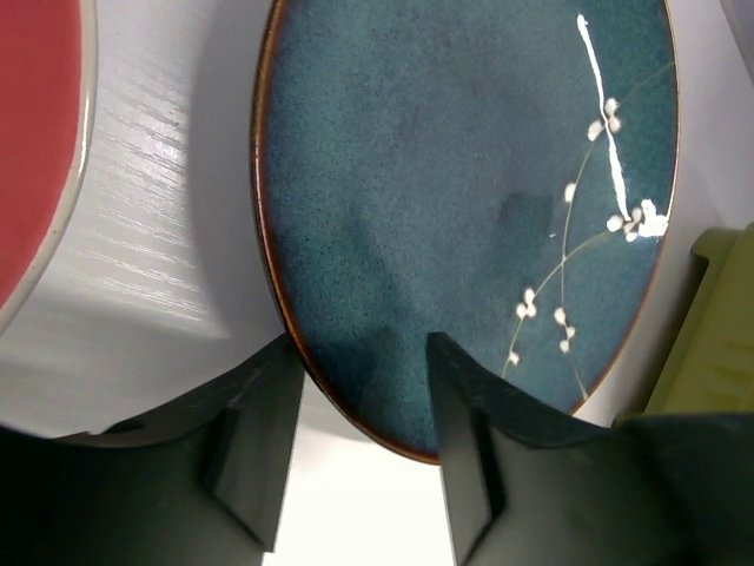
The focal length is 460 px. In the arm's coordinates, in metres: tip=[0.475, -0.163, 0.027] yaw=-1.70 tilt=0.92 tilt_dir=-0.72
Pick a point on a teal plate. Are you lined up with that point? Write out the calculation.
Teal plate: at (464, 158)
Where the gripper would land if it went straight down: (362, 339)
Offset right in the image ≈ 0.049 m
Offset up in the image ≈ 0.060 m
Image right, in the arm's axes = (cos(yaw), sin(yaw)) = (cos(-1.70), sin(-1.70)) = (-0.129, -0.992)
Image up, in the arm's axes = (-sin(yaw), cos(yaw)) = (0.992, -0.129)
Move = offset right · image right + offset up · image up = 0.049 · (-0.129, -0.992) + 0.060 · (0.992, -0.129) = (0.053, -0.056) m
Target = tip + move = (0.475, -0.163) + (0.053, -0.056) = (0.528, -0.219) m
Distance to move = √(0.053² + (-0.056)²) = 0.077 m
Lined up (within 0.02 m)? 0.077 ≥ 0.02, so no
